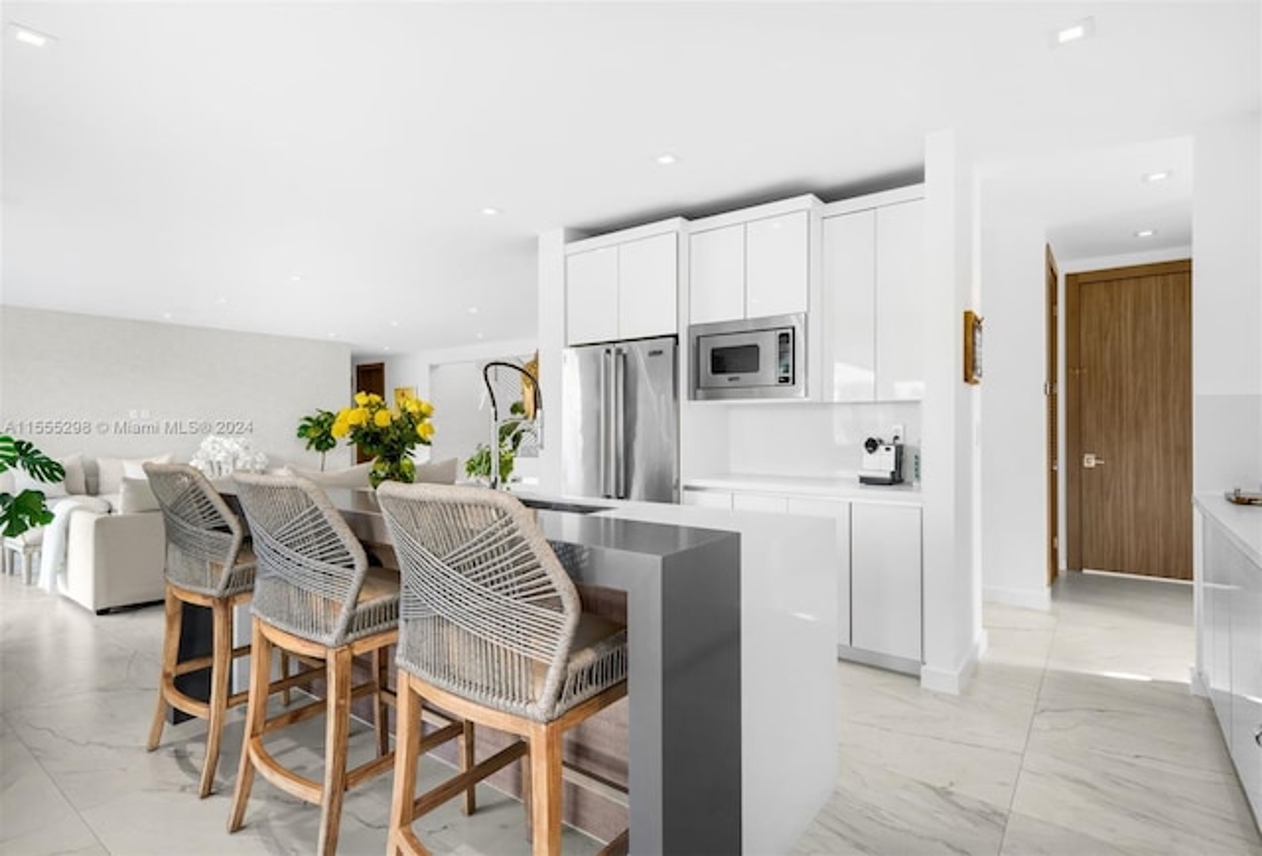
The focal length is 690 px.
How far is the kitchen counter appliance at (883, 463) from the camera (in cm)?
359.0
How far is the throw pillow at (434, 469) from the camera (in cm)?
436.7
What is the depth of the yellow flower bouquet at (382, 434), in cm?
215.6
